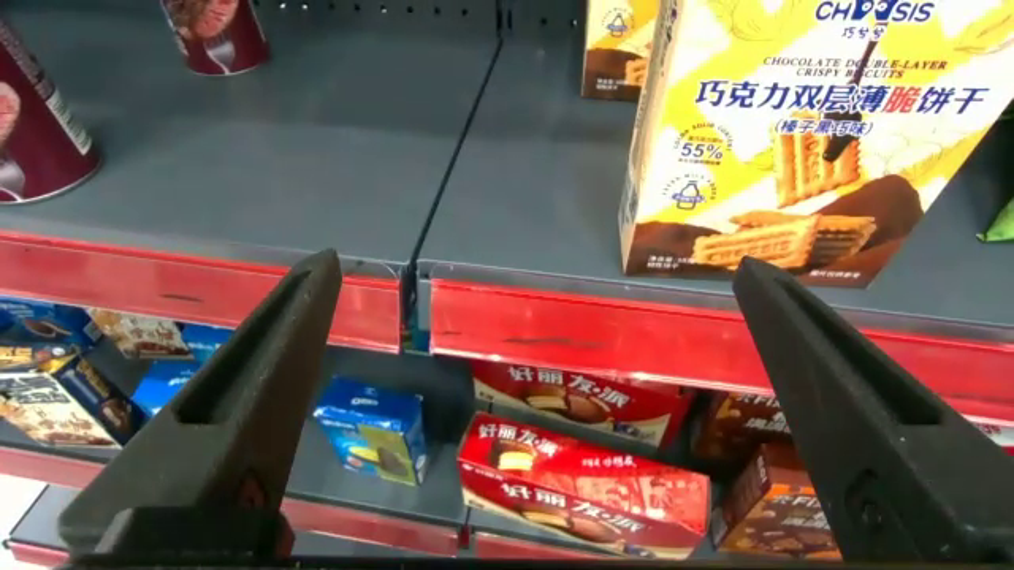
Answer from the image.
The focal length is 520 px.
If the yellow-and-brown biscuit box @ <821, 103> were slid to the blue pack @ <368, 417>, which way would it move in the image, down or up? Down
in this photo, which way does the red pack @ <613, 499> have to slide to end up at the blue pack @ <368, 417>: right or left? Left
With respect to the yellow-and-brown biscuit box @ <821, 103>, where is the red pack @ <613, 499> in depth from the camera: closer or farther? Farther
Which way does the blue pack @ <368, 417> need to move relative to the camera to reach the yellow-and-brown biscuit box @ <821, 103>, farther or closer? Closer
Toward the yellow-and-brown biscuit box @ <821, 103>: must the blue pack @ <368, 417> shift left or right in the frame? Right
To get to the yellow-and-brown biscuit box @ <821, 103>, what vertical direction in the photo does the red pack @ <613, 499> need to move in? Up
